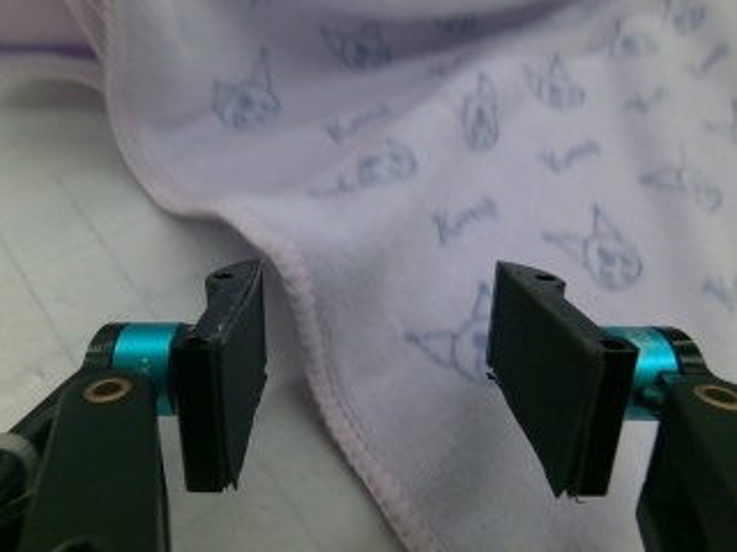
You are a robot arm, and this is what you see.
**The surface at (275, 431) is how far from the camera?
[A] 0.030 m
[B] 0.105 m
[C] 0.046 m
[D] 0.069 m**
[B] 0.105 m

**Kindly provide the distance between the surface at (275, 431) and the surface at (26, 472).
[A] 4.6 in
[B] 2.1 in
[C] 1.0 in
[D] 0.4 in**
[B] 2.1 in

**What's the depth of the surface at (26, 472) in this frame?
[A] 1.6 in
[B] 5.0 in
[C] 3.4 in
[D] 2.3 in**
[D] 2.3 in

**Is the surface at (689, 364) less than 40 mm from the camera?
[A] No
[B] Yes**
[A] No

